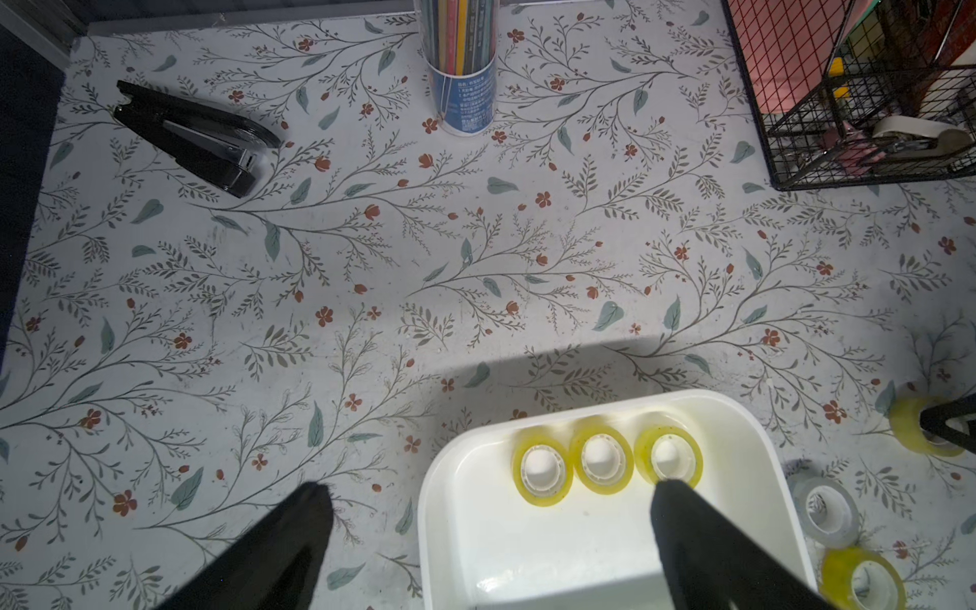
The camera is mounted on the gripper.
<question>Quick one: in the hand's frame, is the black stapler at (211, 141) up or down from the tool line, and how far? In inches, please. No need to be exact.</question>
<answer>3 in up</answer>
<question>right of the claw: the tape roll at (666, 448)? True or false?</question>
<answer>true</answer>
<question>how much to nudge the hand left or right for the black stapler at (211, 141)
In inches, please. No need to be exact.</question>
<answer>11 in to the left</answer>
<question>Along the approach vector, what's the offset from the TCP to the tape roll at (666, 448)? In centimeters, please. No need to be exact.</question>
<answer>15 cm</answer>
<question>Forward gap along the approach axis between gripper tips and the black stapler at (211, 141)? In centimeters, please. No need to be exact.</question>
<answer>30 cm</answer>
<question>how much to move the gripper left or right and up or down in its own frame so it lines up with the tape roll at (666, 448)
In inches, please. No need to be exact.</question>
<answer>6 in to the right, 6 in down</answer>
